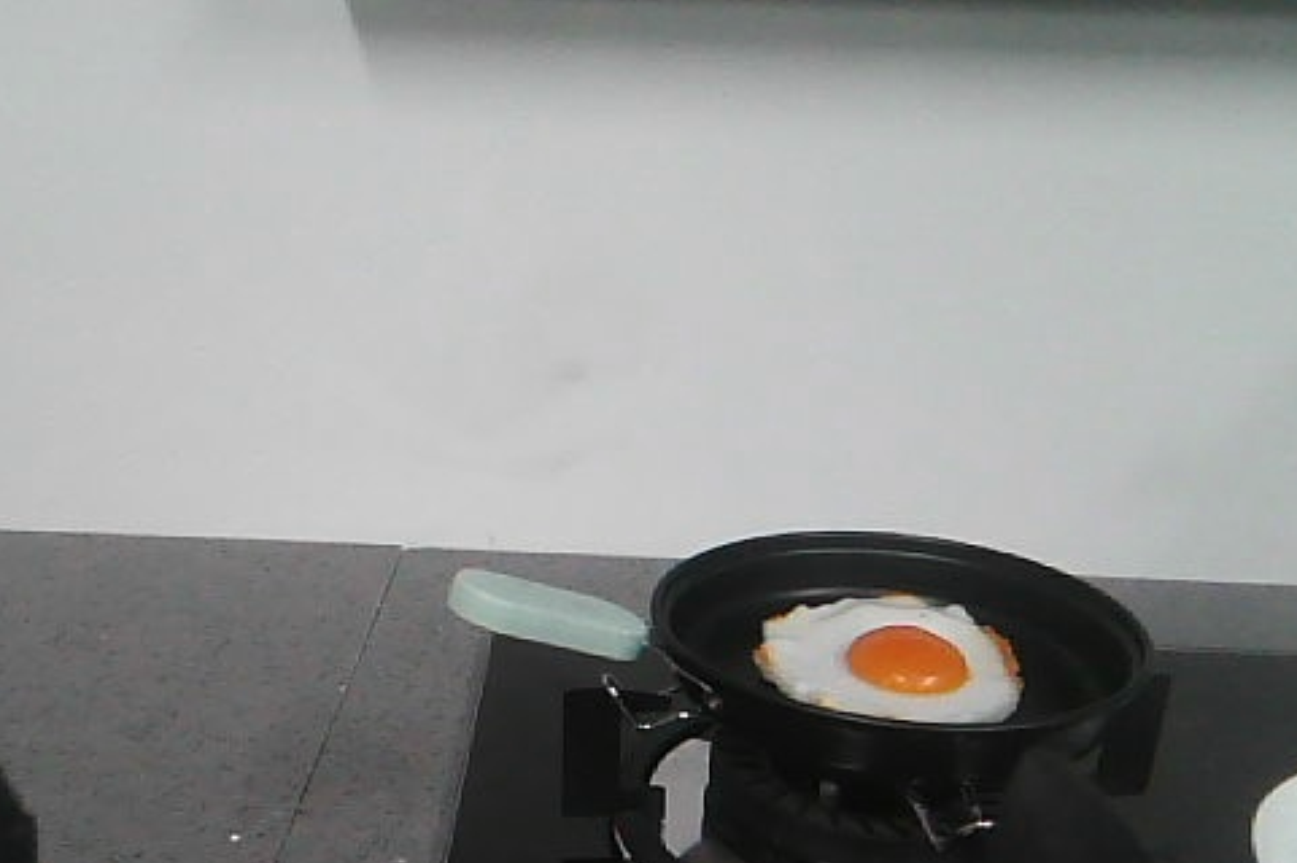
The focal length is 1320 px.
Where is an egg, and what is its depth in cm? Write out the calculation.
Pixel: (888, 656)
Opposite edges: (756, 659), (1015, 659)
Apparent span = 1015 - 756 = 259 px
Physical span ≈ 9.2 cm
Depth = focal length · physical span / apparent span = 1320 · 9.2 / 259 = 46.9 cm
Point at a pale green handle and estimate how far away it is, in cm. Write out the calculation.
Pixel: (510, 605)
Opposite edges: (452, 591), (648, 640)
Apparent span = √((648 - 452)² + (640 - 591)²) = 202 px
Physical span ≈ 6.3 cm
Depth = focal length · physical span / apparent span = 1320 · 6.3 / 202 = 41.2 cm
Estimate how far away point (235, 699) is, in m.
0.581
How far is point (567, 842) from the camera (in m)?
0.482
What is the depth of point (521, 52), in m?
0.634
